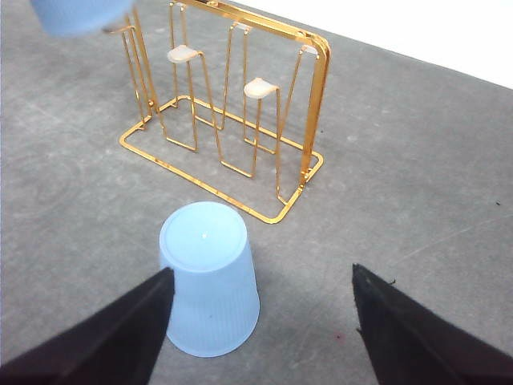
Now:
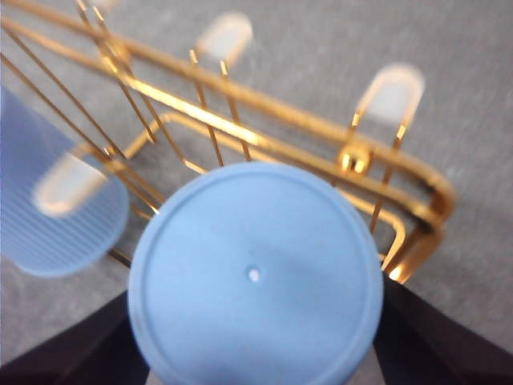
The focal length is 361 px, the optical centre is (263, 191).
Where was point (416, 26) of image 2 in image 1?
[336, 75]
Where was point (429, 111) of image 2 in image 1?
[340, 112]
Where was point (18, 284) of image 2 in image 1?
[78, 166]
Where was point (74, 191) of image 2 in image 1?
[184, 55]
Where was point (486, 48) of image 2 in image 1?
[373, 89]
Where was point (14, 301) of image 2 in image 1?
[75, 174]
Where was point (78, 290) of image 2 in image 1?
[121, 172]
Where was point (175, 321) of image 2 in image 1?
moved
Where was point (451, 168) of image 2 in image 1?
[350, 136]
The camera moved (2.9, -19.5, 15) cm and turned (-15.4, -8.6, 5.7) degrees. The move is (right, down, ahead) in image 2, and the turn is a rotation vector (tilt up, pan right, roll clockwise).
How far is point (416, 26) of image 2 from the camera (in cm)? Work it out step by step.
In image 1: (336, 75)
Lens distortion: small
With the camera's turn undone = (336, 75) rotated by (15.4, 8.6, -5.7) degrees = (390, -66)
Parallax in y = -66 - 26 = -92 px
Pixels from centre = -66 - 191 = -257 px
Depth = (focal length * move down - pixels from centre * move ahead) / parallax = (361 * (-19.5) - (-257) * 15) / (-92) = (-7039.5 - (-3855)) / (-92) = -3184.5 / (-92) = 34.6 cm
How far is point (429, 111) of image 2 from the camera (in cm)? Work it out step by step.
In image 1: (340, 112)
Lens distortion: small
With the camera's turn undone = (340, 112) rotated by (15.4, 8.6, -5.7) degrees = (396, -17)
Parallax in y = -17 - 111 = -128 px
Pixels from centre = -17 - 191 = -208 px
Depth = (focal length * move down - pixels from centre * move ahead) / parallax = (361 * (-19.5) - (-208) * 15) / (-128) = (-7039.5 - (-3120)) / (-128) = -3919.5 / (-128) = 30.6 cm
